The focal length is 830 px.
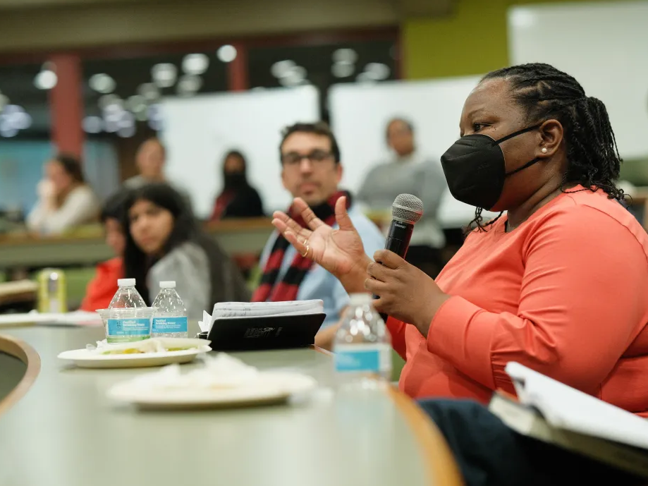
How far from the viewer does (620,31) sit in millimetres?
8315

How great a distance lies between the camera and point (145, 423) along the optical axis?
1.10 meters

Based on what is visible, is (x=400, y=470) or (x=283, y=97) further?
(x=283, y=97)

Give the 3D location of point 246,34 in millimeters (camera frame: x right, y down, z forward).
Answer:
(-805, -2165, 8629)

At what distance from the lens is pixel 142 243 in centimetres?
350

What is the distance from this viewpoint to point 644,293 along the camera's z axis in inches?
60.1

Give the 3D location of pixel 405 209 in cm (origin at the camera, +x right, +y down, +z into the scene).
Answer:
(17, -7, 173)

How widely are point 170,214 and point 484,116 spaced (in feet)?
6.49

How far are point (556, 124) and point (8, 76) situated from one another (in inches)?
343

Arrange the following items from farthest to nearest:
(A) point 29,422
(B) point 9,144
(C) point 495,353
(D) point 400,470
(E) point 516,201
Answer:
(B) point 9,144
(E) point 516,201
(C) point 495,353
(A) point 29,422
(D) point 400,470

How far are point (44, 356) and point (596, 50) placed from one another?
297 inches

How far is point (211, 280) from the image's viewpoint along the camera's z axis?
3373 mm

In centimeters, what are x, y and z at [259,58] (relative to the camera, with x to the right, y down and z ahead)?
(-69, -198, 890)

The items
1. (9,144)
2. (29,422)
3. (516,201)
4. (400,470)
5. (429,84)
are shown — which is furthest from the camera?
(9,144)

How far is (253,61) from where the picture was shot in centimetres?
890

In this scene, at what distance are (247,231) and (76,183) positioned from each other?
5.23 ft

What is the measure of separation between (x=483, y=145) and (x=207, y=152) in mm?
7090

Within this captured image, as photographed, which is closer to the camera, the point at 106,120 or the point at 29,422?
the point at 29,422

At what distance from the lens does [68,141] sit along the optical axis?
8.97 meters

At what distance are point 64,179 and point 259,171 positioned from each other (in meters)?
2.52

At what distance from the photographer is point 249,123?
8691 mm

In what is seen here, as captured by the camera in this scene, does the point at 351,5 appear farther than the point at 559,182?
Yes

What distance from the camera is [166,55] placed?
29.5 feet
